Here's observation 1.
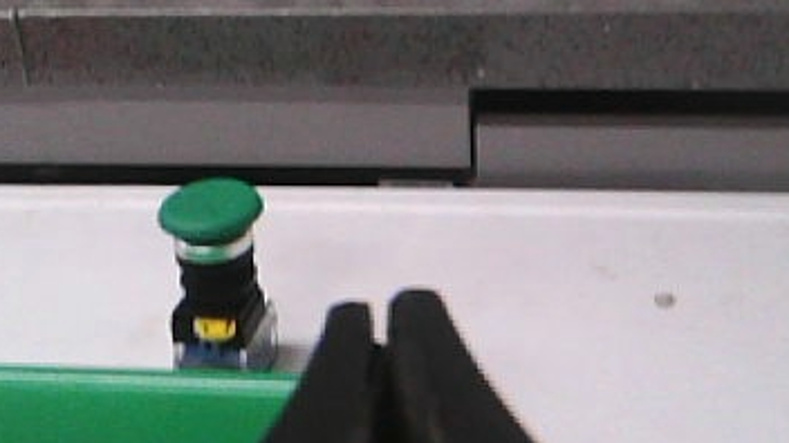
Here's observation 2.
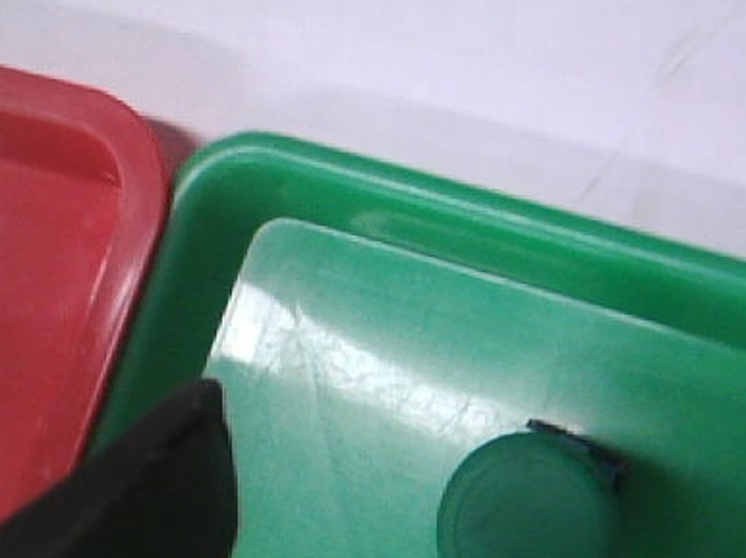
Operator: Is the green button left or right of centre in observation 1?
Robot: left
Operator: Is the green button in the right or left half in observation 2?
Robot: right
